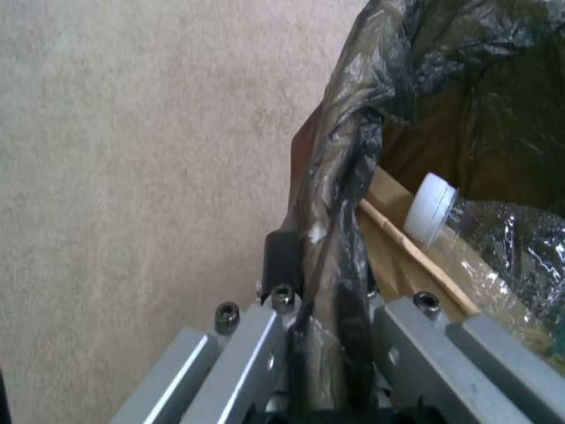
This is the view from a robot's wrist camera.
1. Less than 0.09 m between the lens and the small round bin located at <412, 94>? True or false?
False
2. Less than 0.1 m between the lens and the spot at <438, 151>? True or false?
False
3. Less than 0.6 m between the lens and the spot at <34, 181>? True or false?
True
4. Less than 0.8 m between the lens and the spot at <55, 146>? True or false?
True
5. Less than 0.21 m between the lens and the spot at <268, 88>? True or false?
False
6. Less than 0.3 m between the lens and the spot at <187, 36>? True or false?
False
